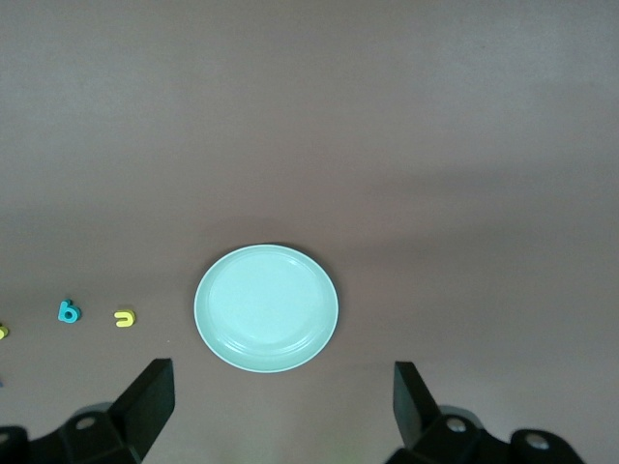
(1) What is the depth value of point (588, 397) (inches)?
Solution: 24.5in
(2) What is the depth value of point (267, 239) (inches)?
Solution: 20.2in
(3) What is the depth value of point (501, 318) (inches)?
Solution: 22.4in
